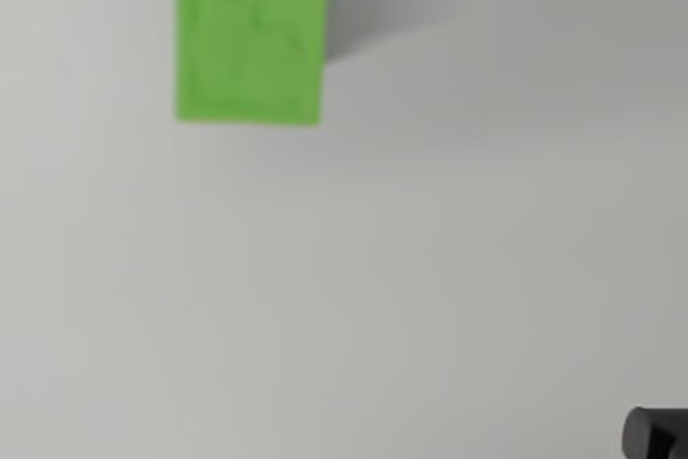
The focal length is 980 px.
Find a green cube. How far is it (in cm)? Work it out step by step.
Position in the image: (250, 16)
Edges: (179, 39), (324, 43)
Size in the image = sqrt((324 - 179)^2 + (43 - 39)^2) = 145 px
Physical size: about 5.3 cm
Distance = focal length * physical size / size in the image = 980 * 5.3 / 145 = 35.8 cm
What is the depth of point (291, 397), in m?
0.51
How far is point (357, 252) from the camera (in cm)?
48.9
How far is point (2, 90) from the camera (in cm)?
46.7
